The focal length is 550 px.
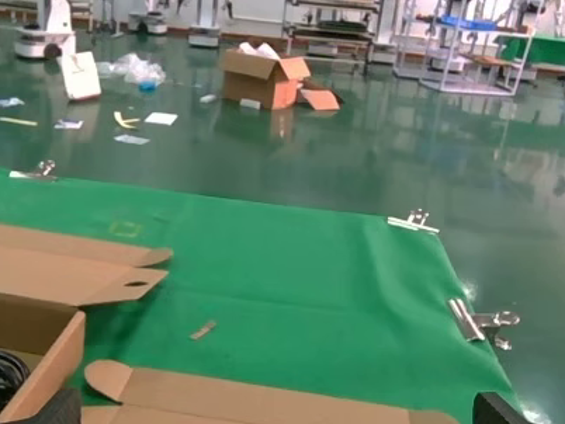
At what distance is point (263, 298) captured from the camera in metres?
0.609

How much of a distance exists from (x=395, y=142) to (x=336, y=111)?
0.755 m

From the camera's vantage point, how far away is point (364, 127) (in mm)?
4222

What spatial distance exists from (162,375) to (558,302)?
2086 mm

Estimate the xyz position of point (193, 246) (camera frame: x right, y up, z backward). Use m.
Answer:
(-0.113, -0.043, -0.694)

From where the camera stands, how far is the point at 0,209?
0.725 meters

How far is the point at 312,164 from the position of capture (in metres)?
3.354

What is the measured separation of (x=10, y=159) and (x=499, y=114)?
4.079 meters

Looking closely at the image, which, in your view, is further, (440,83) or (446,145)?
(440,83)

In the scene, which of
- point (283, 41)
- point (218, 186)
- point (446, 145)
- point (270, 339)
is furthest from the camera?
point (283, 41)

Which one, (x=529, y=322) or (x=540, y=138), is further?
(x=540, y=138)

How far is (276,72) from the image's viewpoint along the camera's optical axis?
4296 millimetres

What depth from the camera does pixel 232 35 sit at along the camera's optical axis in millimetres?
6501

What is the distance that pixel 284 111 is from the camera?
4.412m

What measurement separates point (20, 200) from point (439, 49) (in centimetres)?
592.6

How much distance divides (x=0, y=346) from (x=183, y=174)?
2527 mm

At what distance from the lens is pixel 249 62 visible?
4345 millimetres

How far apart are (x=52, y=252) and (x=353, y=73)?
18.603 feet

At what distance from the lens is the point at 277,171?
3.202 m

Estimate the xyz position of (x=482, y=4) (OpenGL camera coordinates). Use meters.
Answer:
(2.057, 2.132, -5.635)

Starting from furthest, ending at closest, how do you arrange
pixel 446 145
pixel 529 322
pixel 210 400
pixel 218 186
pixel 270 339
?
pixel 446 145 → pixel 218 186 → pixel 529 322 → pixel 270 339 → pixel 210 400

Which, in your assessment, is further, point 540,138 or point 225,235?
point 540,138

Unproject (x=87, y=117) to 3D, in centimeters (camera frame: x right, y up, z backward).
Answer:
(-135.3, 65.8, -371.0)
